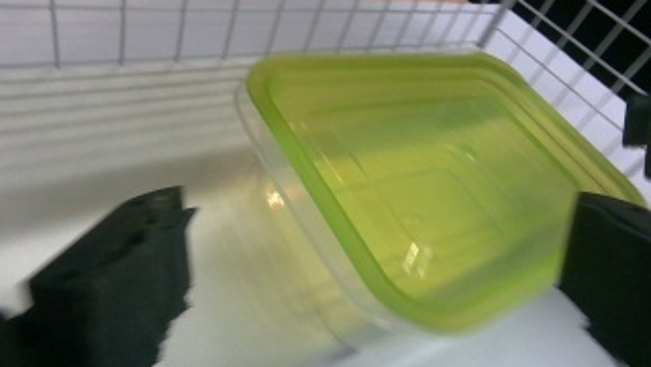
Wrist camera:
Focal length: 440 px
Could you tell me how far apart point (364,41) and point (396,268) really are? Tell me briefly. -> I get 19.0 centimeters.
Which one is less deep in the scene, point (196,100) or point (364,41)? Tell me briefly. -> That's point (196,100).
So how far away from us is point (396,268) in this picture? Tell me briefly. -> About 17.6 centimeters.
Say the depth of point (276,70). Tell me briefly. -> 16.0 centimeters from the camera.
